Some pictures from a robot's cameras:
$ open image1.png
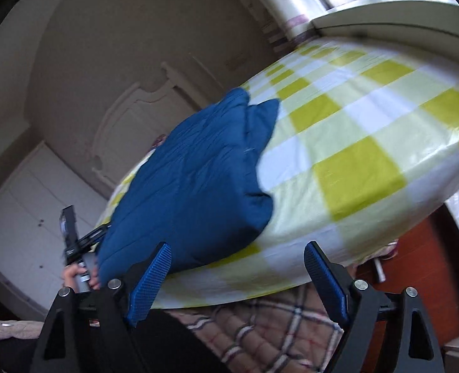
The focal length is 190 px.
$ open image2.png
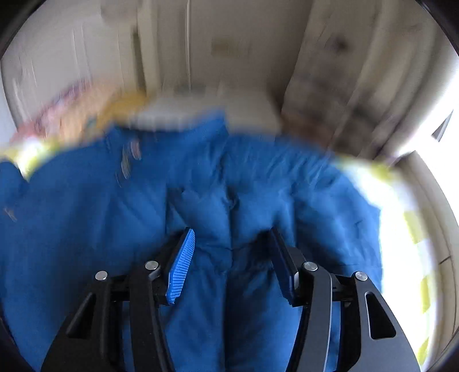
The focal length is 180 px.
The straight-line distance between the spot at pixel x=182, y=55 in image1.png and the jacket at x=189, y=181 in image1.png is 1.356 m.
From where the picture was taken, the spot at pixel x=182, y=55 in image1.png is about 1.135 m away.
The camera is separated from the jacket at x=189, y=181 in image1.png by 0.198 m.
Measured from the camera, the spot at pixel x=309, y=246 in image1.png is 0.097 m away.
